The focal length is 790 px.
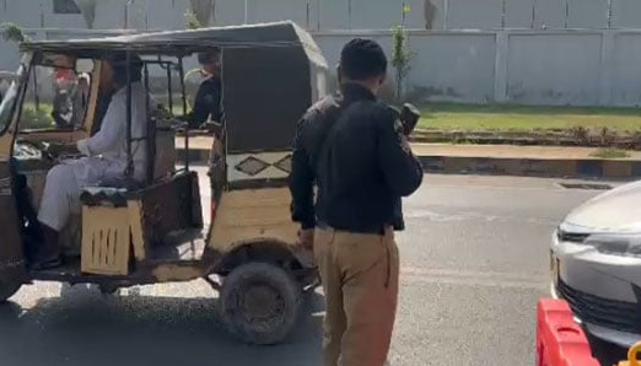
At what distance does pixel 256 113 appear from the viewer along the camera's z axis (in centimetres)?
482

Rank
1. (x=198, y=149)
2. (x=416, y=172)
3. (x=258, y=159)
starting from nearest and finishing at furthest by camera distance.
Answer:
(x=416, y=172) → (x=258, y=159) → (x=198, y=149)

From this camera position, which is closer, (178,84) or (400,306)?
(400,306)

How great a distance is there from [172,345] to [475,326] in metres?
1.97

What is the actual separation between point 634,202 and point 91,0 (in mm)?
32862

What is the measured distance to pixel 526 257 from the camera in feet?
22.9

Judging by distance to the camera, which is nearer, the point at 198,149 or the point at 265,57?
the point at 265,57

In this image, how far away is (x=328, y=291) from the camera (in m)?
3.56

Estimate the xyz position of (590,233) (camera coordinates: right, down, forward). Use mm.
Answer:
(1474, 278, 4342)

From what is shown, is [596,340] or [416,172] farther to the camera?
[596,340]

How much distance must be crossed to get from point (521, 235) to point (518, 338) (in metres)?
2.98

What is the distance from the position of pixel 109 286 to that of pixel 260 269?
101 cm

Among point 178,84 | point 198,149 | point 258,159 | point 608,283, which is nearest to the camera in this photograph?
point 608,283

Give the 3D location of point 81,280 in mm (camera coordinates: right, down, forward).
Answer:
(-1531, 626, 5054)

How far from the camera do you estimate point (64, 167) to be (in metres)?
5.21

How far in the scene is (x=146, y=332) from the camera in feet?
16.8

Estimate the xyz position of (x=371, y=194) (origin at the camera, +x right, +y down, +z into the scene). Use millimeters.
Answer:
(218, 50, 3384)

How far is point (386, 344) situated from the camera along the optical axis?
11.4 ft

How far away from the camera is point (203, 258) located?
4.98m

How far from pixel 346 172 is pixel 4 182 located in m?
2.79

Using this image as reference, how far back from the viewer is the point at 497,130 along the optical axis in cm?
1560

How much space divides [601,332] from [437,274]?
239cm

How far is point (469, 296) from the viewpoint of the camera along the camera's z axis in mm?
5872
